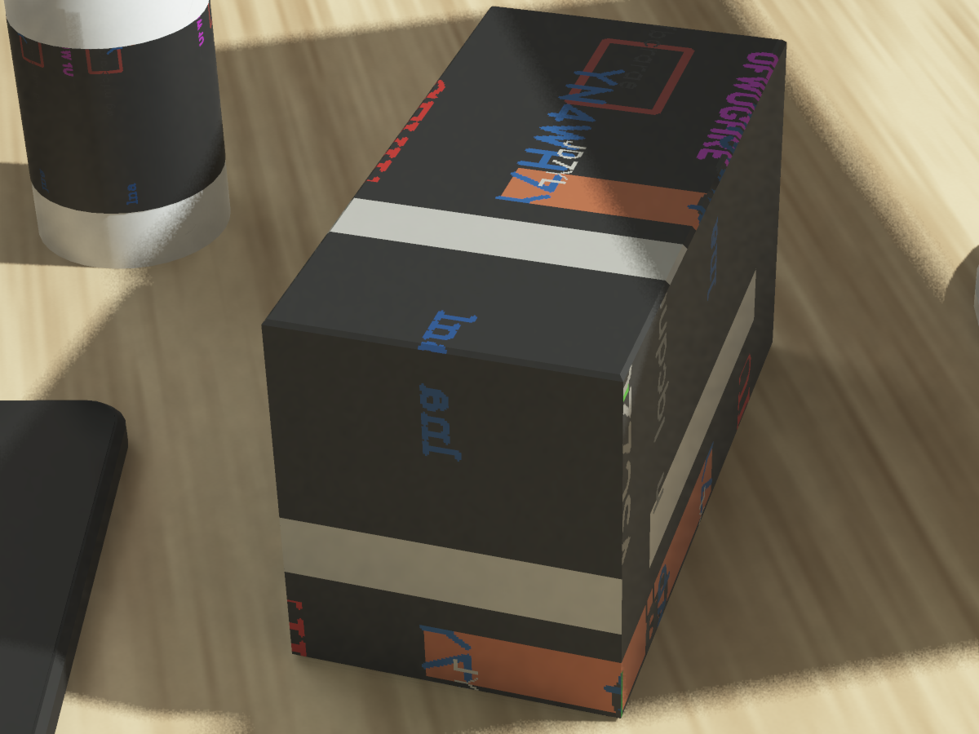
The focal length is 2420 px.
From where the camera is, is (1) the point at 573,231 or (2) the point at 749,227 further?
(2) the point at 749,227

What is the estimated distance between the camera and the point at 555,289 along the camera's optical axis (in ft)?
1.359

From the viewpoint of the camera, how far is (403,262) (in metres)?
0.423

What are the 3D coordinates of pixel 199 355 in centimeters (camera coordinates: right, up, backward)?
(-6.4, 0.3, -53.5)

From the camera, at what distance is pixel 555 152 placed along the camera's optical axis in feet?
1.490

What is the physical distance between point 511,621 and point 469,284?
0.061 metres

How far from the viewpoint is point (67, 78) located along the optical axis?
54.0 cm

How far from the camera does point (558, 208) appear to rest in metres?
0.437

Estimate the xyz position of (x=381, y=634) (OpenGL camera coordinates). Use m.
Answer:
(-0.020, -0.049, -0.440)

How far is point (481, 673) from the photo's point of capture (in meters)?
0.438

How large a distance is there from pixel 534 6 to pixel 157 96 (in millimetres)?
164

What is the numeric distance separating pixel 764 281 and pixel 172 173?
14.2 cm

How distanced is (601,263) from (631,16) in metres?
0.263

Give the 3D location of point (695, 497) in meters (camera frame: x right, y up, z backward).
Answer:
(0.040, -0.025, -0.471)

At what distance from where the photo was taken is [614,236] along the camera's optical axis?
1.406ft

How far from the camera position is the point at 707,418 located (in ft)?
1.543

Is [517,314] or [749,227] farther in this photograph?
[749,227]

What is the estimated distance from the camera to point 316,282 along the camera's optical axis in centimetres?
41.8

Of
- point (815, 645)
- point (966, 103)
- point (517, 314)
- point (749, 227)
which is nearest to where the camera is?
point (517, 314)

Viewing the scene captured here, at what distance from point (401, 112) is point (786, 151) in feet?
0.329

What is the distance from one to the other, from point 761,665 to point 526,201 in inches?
3.77

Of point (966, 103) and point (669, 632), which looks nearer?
point (669, 632)

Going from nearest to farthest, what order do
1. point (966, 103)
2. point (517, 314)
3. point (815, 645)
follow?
point (517, 314) < point (815, 645) < point (966, 103)
